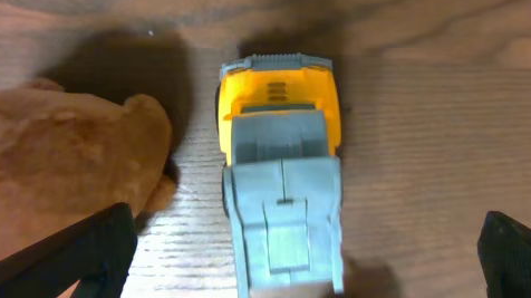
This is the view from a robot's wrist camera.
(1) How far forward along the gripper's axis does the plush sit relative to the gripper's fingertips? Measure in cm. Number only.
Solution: 4.4
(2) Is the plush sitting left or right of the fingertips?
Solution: left
